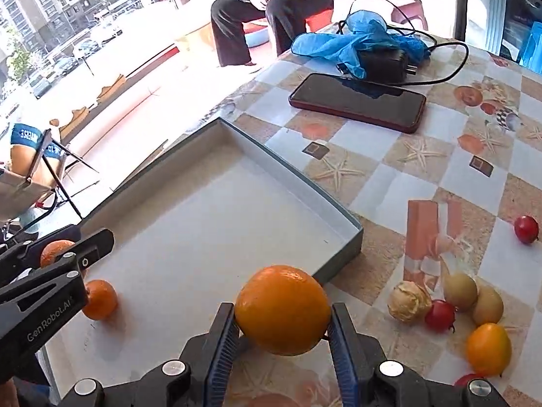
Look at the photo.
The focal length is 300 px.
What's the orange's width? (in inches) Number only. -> 1.3
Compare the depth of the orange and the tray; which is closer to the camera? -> orange
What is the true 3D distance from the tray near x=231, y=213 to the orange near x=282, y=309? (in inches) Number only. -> 7.6
